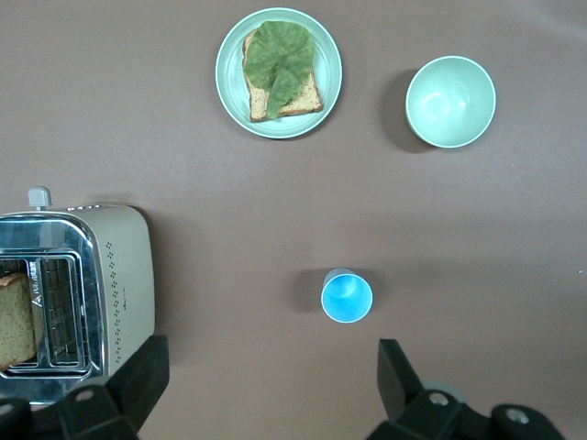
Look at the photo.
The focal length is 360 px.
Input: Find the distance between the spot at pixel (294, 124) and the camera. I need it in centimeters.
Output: Depth: 57.8 cm.
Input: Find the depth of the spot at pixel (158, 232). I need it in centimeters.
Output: 61.0 cm.
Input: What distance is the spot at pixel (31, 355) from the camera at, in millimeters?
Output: The spot at pixel (31, 355) sits about 455 mm away.
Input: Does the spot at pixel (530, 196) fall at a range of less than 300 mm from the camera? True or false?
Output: False
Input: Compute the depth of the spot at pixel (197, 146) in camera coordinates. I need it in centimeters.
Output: I'd say 59.3 cm.
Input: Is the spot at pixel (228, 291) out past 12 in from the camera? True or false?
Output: True
